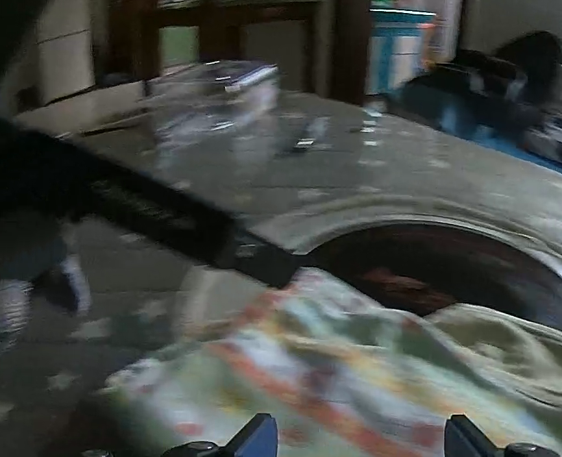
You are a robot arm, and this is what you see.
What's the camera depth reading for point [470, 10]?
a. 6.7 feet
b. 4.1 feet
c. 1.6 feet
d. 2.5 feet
a
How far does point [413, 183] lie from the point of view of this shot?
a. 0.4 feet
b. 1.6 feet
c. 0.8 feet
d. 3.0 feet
b
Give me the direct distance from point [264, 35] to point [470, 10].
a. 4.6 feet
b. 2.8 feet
a
